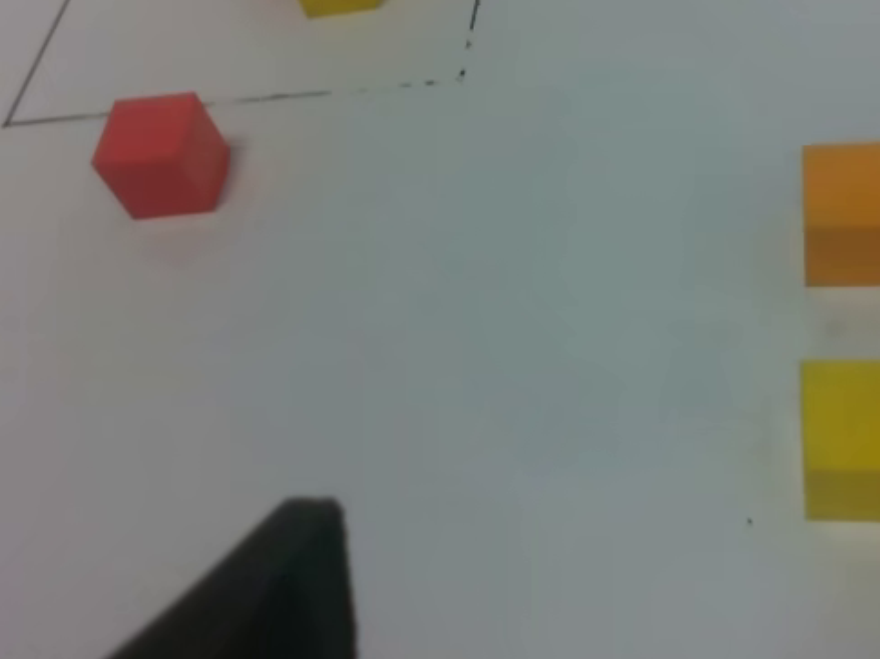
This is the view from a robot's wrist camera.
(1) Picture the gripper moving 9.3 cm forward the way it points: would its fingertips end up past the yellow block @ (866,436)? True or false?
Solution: False
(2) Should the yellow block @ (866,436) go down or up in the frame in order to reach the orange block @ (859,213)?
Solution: Up
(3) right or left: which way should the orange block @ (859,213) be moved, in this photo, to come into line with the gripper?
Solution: Left
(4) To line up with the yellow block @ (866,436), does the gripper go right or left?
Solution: Right
